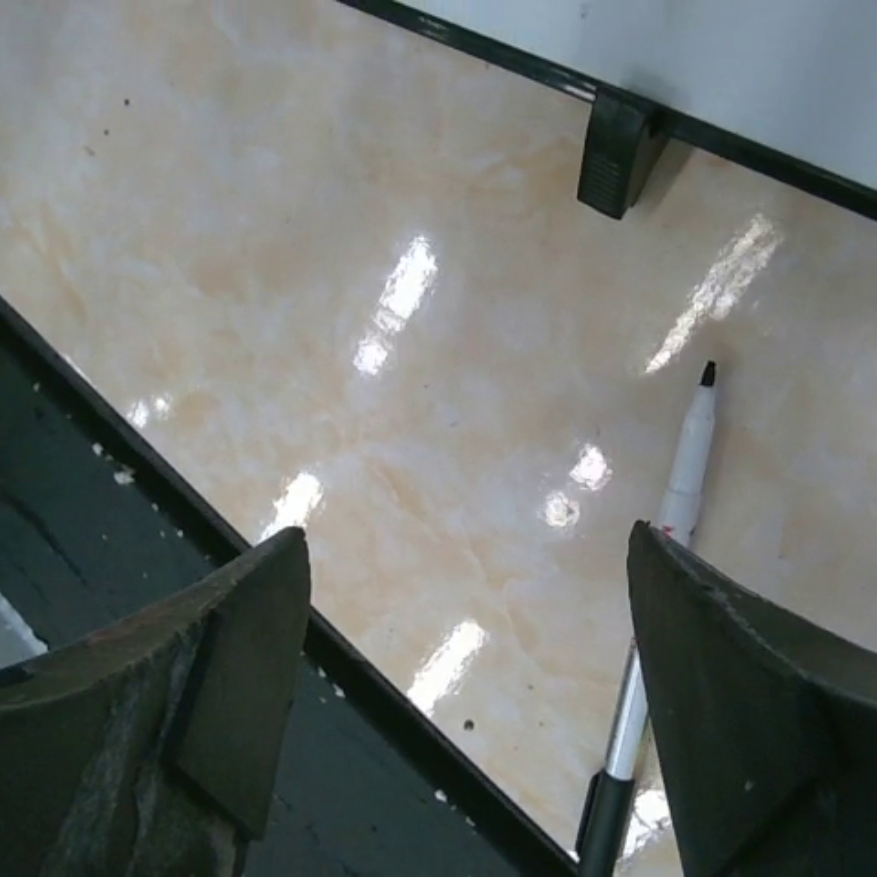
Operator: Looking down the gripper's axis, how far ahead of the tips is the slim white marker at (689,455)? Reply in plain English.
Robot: 4.3 centimetres.
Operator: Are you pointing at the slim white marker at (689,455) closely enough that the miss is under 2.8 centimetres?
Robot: Nope
